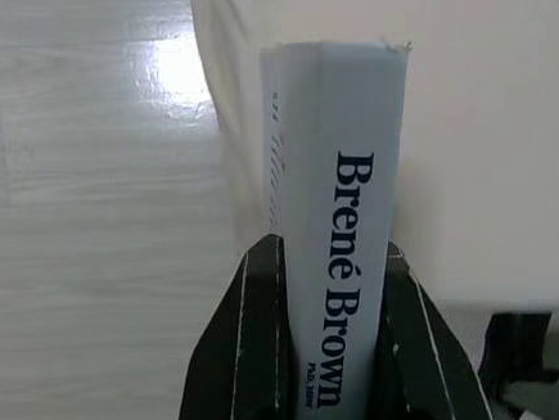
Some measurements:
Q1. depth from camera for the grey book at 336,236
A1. 6.6 centimeters

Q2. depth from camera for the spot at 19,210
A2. 65.9 centimeters

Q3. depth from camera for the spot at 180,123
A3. 64.5 centimeters

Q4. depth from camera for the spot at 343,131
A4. 6.3 centimeters

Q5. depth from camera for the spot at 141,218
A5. 65.1 centimeters

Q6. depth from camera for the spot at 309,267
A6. 6.7 centimeters

